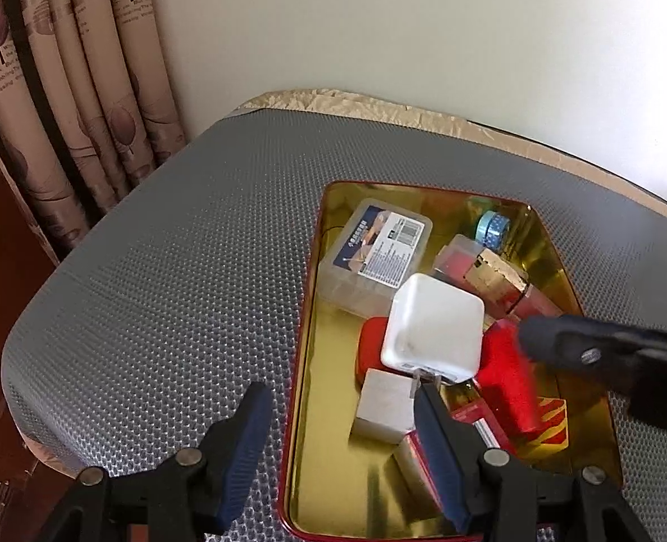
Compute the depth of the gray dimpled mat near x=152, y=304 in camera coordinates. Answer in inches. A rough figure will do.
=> approximately 9 in
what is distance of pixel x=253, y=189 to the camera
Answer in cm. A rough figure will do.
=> approximately 34 cm
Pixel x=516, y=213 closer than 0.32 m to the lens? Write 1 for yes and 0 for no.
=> 1
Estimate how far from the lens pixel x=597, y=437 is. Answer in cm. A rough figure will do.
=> approximately 13 cm
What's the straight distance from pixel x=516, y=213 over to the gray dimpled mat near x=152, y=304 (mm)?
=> approximately 297 mm
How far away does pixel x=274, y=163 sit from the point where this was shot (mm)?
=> approximately 373 mm
